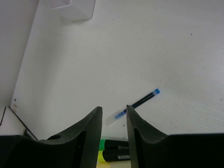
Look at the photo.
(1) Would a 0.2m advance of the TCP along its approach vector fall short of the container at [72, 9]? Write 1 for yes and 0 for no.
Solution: 1
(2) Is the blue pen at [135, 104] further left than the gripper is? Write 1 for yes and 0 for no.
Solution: 0
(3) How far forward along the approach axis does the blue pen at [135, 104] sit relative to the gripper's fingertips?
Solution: 0.091m
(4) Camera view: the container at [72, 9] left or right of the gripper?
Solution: left
